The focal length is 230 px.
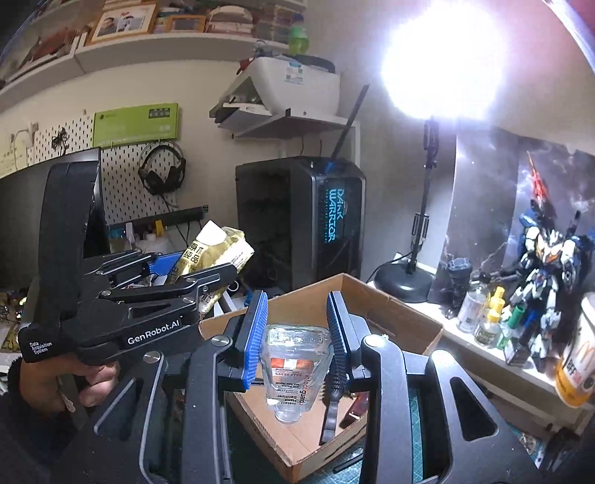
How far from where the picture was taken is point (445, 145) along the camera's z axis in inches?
16.46

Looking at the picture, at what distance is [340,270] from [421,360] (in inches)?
20.56

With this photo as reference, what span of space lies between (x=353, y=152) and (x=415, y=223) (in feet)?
0.955

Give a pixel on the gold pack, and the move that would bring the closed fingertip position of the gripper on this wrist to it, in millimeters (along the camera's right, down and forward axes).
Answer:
(212, 248), offset (-74, -28, 62)

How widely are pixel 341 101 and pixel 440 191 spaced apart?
1.301 ft

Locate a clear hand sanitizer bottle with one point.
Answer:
(293, 372)

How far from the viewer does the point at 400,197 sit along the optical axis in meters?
0.577

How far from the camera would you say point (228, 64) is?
2.564ft

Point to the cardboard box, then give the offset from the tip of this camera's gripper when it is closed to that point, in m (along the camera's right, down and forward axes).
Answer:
[405,327], offset (0.216, 0.137, 0.263)

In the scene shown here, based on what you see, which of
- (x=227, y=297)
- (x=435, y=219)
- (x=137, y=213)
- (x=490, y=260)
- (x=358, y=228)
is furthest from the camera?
(x=137, y=213)

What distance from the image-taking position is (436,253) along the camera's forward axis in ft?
1.637

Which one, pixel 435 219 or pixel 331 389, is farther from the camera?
pixel 435 219

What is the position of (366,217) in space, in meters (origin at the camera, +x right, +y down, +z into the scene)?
(0.218, -0.066, 0.682)

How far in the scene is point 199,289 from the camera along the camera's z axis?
149 mm

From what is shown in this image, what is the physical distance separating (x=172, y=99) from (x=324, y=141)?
2.145 ft

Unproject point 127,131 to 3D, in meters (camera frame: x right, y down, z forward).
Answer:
(-0.655, -0.420, 0.642)

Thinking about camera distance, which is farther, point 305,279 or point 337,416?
point 305,279

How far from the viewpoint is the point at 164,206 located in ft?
2.752

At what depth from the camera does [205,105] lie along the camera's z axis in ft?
2.625

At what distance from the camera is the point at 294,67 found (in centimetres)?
46.2
